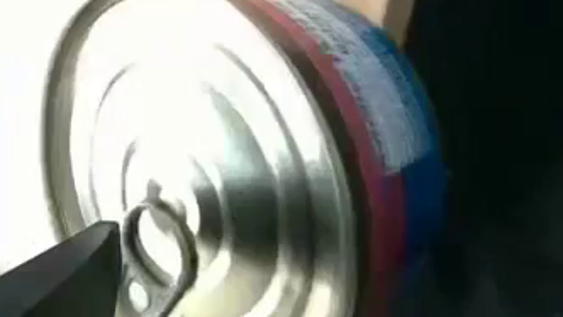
depth at the surface at column 365, row 197:
3.6 inches
spatial distance the surface at column 197, row 163 to the surface at column 38, row 190:
6.5 inches
the surface at column 387, row 92/the surface at column 38, row 190 farther from lens:
The surface at column 38, row 190
distance camera to the surface at column 343, row 248:
3.6 inches
